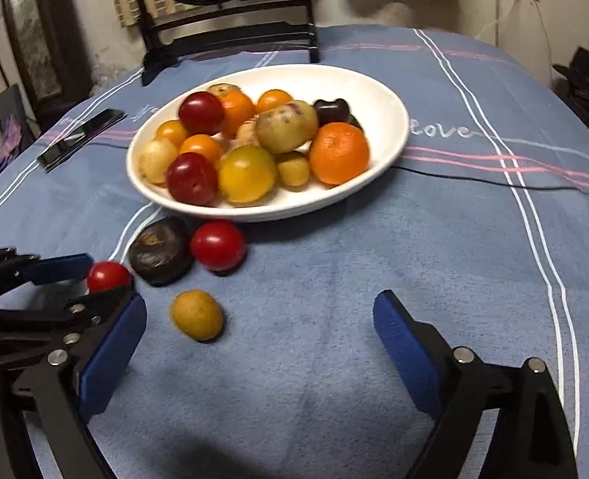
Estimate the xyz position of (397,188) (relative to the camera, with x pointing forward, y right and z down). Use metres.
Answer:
(0.208, 0.077, -0.036)

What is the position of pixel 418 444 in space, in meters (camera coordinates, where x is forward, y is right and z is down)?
(0.103, 0.060, 0.095)

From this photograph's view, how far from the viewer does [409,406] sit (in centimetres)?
11.7

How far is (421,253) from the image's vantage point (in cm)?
17.0

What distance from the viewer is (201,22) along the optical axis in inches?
38.42

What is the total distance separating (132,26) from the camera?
995 millimetres

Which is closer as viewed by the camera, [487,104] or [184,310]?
[184,310]

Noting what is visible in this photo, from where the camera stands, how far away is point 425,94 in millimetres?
298

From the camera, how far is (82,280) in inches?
7.09

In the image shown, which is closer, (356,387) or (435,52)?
(356,387)

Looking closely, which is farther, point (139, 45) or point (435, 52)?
point (139, 45)

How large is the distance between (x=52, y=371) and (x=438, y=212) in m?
0.220

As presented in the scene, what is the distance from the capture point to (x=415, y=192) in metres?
0.203

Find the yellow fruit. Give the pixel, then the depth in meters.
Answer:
(196, 315), 0.137 meters

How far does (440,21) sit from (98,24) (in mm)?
1628

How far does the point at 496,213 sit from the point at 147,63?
63.1 cm

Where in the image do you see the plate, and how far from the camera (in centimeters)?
(386, 101), 24.8 centimeters

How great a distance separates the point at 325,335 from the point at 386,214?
93mm

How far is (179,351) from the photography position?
0.477ft
